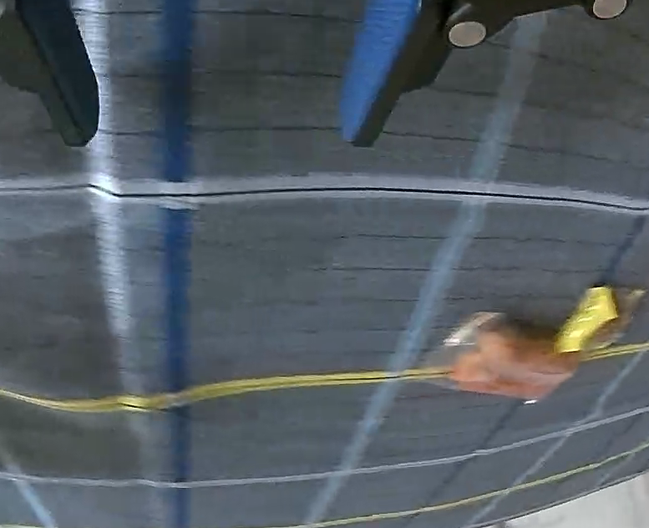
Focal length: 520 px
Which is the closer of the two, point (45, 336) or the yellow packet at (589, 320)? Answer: Looking at point (45, 336) and the yellow packet at (589, 320), the camera sits closer to point (45, 336).
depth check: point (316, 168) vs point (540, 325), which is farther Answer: From the camera's viewpoint, the farther of point (316, 168) and point (540, 325) is point (540, 325).
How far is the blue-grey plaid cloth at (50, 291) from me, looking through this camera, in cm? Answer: The range from the camera to the blue-grey plaid cloth at (50, 291) is 16.3 cm.
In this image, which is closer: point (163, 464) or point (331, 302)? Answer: Comparing point (163, 464) with point (331, 302), the nearer to the camera is point (331, 302).
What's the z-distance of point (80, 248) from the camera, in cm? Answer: Along the camera's viewing axis, point (80, 248) is 15.5 cm out.
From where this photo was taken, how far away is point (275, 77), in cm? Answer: The picture puts point (275, 77) at a depth of 13.5 cm.
